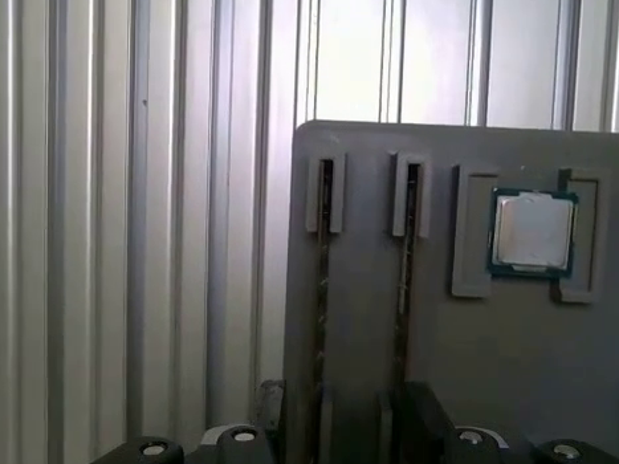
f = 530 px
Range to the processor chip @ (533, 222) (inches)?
It's 8.6 inches away.
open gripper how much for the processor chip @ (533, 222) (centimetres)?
I'd estimate 3.4 centimetres.
